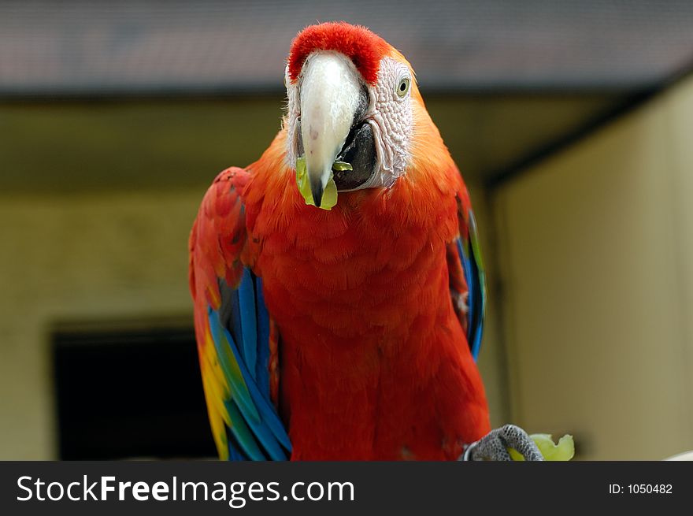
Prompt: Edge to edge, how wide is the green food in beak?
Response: 2.3 cm

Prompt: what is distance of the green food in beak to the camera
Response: About 53.8 cm from the camera.

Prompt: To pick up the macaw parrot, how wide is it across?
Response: Approximately 18.4 cm.

